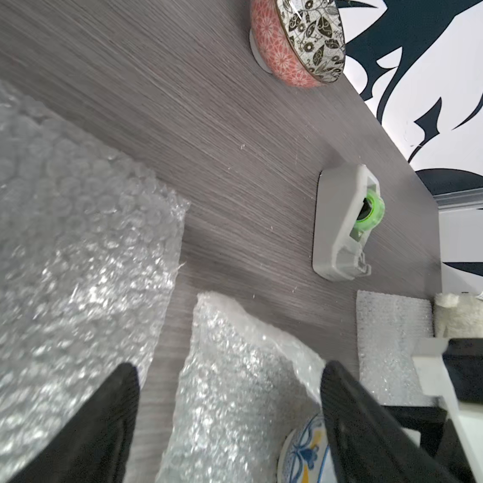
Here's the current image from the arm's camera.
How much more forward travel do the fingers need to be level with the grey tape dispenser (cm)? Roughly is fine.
20 centimeters
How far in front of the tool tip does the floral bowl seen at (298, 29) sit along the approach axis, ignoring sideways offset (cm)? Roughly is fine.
29 centimeters
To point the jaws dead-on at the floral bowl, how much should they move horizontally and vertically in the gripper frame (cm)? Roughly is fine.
8 centimeters right, 12 centimeters up
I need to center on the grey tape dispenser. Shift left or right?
right
